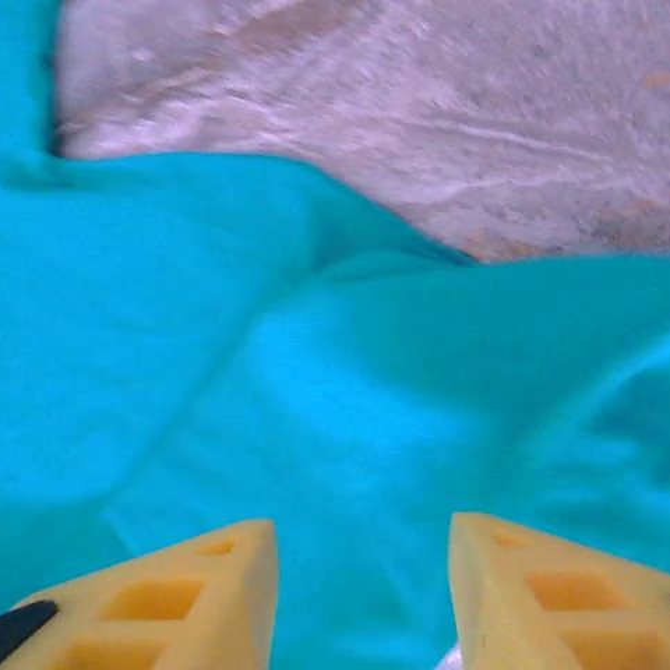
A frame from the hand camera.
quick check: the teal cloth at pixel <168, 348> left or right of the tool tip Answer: left
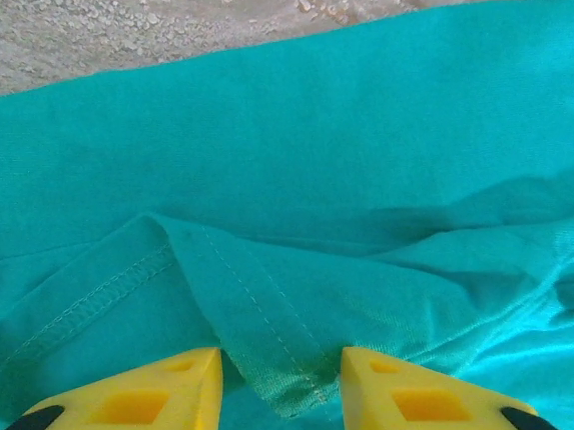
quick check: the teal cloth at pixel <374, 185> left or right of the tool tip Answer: right
